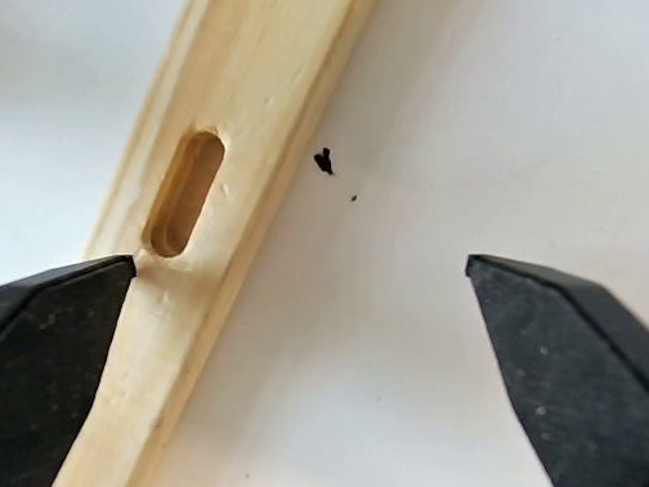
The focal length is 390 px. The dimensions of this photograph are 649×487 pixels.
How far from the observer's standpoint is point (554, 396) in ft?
0.222

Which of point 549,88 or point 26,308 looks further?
point 549,88

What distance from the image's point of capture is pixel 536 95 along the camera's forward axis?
0.343 feet

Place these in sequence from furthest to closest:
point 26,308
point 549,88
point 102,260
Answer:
point 549,88, point 102,260, point 26,308

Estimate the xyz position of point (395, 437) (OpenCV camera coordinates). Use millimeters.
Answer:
(21, 57, 115)

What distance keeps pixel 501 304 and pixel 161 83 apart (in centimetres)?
9.9

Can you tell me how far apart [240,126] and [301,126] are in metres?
0.016

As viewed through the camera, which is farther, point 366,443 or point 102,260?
point 366,443

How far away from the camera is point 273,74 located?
9.7cm

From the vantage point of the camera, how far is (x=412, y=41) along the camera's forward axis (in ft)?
0.337

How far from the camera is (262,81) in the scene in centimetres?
9.7

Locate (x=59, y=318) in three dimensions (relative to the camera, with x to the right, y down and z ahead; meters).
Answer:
(-0.048, 0.014, 0.069)

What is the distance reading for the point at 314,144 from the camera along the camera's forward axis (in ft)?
0.349

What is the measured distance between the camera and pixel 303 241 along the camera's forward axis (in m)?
0.109

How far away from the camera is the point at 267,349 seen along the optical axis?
0.112 metres

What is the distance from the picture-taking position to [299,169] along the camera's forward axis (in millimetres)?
107

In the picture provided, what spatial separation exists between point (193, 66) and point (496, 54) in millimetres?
78

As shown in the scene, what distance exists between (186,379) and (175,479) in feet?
0.121

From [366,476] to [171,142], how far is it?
4.38 inches

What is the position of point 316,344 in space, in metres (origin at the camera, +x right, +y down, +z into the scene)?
(-0.003, 0.029, 0.112)

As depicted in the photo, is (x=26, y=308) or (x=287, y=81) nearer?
(x=26, y=308)

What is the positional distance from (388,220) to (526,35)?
59mm

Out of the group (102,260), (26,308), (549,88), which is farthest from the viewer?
(549,88)
